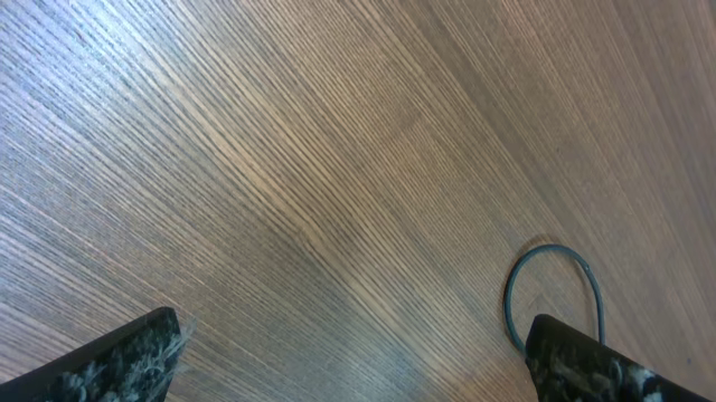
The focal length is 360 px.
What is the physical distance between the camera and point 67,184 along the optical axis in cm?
14.8

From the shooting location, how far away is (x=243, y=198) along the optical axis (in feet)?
0.579

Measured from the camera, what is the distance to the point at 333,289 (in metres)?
0.201

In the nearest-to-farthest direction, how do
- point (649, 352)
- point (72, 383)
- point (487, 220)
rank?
1. point (72, 383)
2. point (487, 220)
3. point (649, 352)

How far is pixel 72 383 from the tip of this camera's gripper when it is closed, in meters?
0.059

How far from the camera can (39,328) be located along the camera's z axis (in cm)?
15.1

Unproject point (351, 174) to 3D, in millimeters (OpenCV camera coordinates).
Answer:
(-4, -15, 197)

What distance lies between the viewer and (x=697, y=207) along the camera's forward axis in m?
0.337

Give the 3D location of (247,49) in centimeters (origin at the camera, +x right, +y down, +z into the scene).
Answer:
(-5.2, -7.2, 16.9)

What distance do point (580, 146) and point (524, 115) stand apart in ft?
0.200

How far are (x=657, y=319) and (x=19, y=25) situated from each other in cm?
48.6

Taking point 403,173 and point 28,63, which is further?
point 403,173

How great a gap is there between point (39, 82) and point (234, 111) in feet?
0.239

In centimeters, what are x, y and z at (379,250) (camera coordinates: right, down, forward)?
(1.2, 2.8, 21.0)

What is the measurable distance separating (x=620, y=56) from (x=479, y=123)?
0.143 m

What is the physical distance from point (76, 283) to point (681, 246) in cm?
46.0

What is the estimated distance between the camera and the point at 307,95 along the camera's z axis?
0.599 ft

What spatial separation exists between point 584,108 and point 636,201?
10.2 centimetres

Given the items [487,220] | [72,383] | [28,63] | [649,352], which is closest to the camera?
[72,383]

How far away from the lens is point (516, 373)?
0.268 metres

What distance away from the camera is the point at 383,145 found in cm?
20.2

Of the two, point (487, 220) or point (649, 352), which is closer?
point (487, 220)

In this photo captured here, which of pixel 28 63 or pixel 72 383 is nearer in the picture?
pixel 72 383

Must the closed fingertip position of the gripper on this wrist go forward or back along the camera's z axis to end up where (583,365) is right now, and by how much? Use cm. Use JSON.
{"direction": "back", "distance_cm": 2.2}

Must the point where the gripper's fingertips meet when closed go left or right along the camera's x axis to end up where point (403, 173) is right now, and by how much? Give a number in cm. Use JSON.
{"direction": "right", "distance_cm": 2.7}

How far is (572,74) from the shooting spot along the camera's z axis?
0.253 m

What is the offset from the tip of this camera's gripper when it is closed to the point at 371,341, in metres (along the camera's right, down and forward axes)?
(0.009, 0.049, 0.120)
